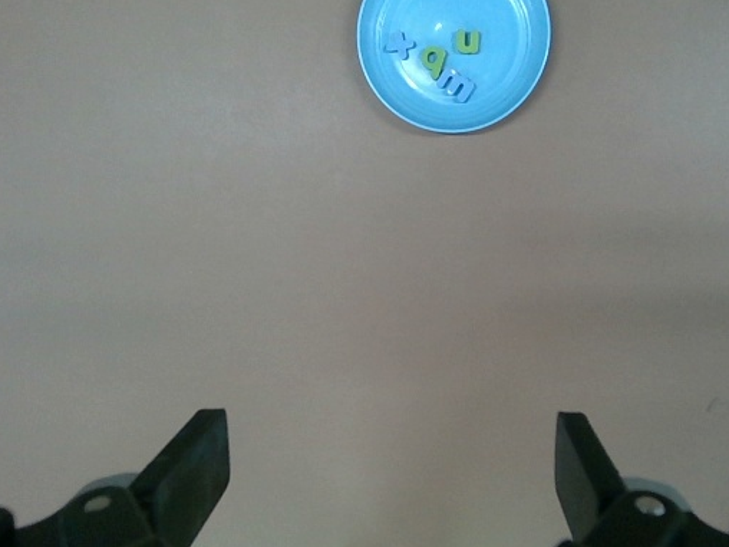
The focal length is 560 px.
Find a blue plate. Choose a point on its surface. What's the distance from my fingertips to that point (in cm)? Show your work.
Where the fingertips would meet: at (391, 443), depth ≈ 16.4 cm
Blue plate: at (455, 12), depth ≈ 58.5 cm
Ahead = object depth - fingertip depth = 58.5 - 16.4 = 42.1 cm
Right of the fingertips ≈ 4.1 cm
Down from the fingertips ≈ -29.5 cm
Distance = sqrt(ahead^2 + right^2 + down^2) = sqrt(42.1^2 + 4.1^2 + (-29.5)^2) = 51.6 cm
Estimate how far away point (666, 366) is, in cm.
63.2
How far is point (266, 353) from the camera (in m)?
0.658
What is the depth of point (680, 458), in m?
0.646
